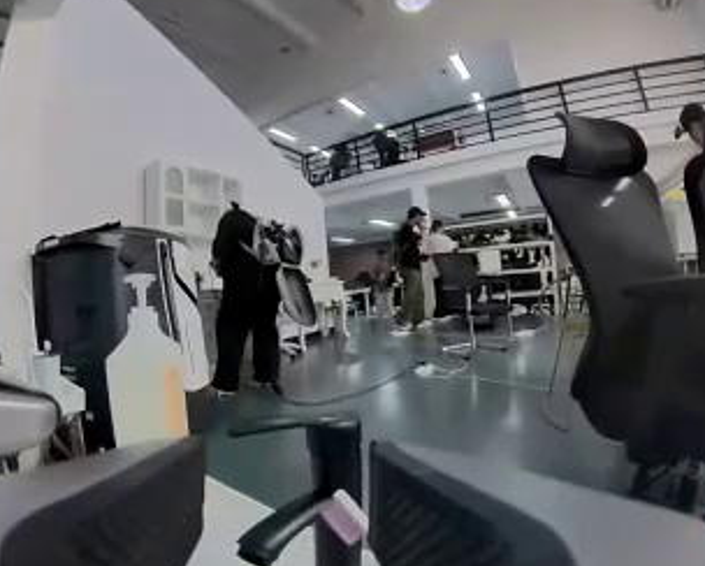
For the spot at 460,349 and the spot at 330,397, which is farther from the camera?
A: the spot at 460,349
B: the spot at 330,397
=> A
Looking at this photo, what's the depth of the spot at 543,307?
A: 127 cm
B: 252 cm
C: 497 cm
=> C
Does the spot at 219,349 lie farther from the camera than the spot at 93,342?
A: Yes
B: No
=> A
how far away is the spot at 488,328 from the camera in this shot
A: 426 cm
B: 1698 cm
C: 850 cm
D: 213 cm
=> A
Is the spot at 10,309 less than 60 cm out from the lens?
A: No
B: Yes
=> A
Not the pixel distance, the real one: how far is the spot at 460,349 from the spot at 543,307?
A: 152 cm
B: 238 cm
C: 373 cm
D: 585 cm
=> B
distance from the spot at 330,397 to the spot at 10,309?
A: 269 cm
B: 382 cm
C: 543 cm
D: 189 cm
=> D
Can you measure the spot at 488,328 to the spot at 93,342?
A: 412 cm
B: 795 cm
=> A
